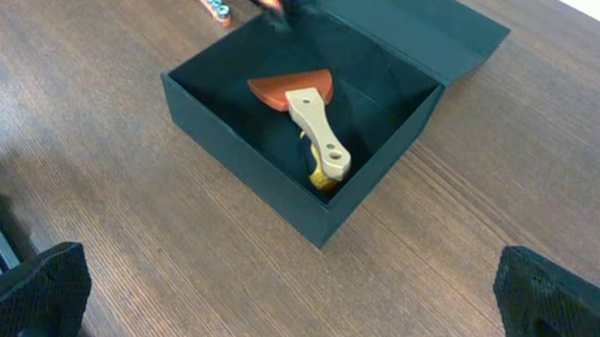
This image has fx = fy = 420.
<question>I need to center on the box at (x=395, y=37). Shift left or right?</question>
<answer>right</answer>
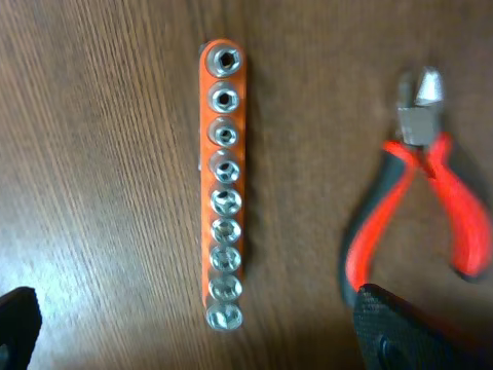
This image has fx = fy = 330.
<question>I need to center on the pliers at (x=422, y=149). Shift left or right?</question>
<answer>right</answer>
